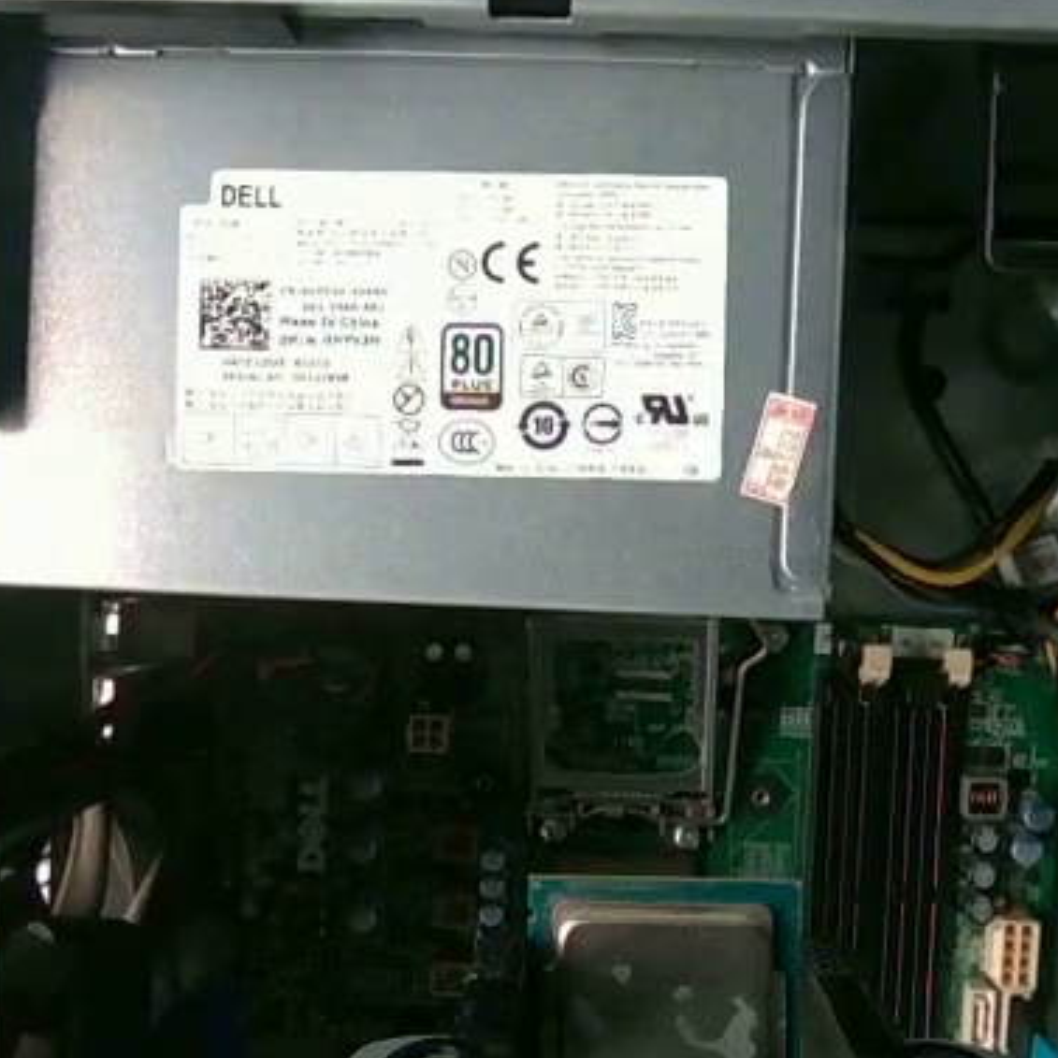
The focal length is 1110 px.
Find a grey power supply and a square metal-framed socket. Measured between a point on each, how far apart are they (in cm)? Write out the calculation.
Grey power supply: pixel (397, 296), depth ≈ 15.6 cm
Square metal-framed socket: pixel (624, 711), depth ≈ 29.7 cm
Gap across the image ≈ 8.6 cm
Depth gap = 29.7 − 15.6 = 14.1 cm
Distance = √(gap across the image² + depth gap²) = √(8.6² + 14.1²) = 16.5 cm
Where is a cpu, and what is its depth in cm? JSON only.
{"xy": [660, 1017], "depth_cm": 15.2}
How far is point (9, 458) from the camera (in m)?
0.158
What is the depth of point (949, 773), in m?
0.292
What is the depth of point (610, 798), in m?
0.291
